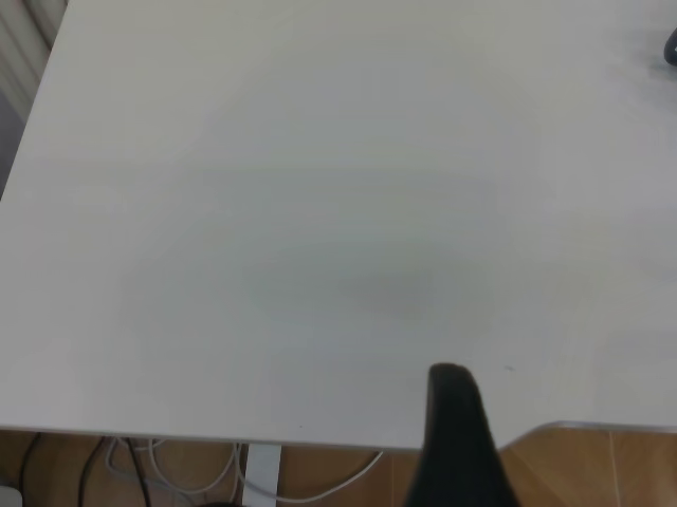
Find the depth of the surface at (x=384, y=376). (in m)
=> 0.482 m
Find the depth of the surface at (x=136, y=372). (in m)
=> 0.489 m
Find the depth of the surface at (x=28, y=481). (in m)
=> 1.443 m
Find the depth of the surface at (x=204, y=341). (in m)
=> 0.497 m
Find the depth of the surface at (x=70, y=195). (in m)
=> 0.556 m
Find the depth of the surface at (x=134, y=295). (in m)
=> 0.516 m
